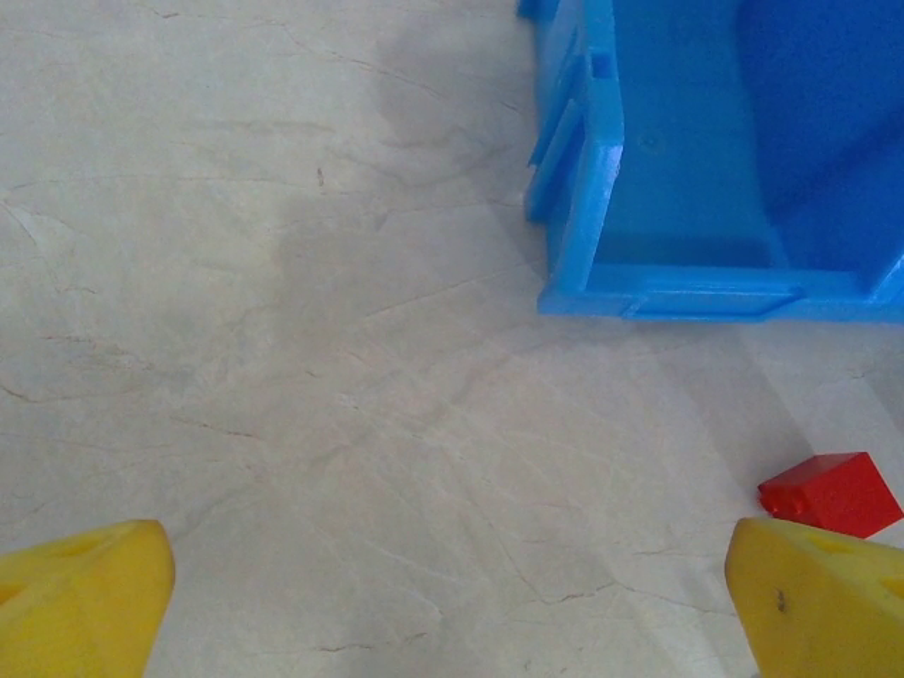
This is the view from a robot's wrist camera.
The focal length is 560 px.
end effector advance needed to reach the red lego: 12.2 cm.
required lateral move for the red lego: Right.
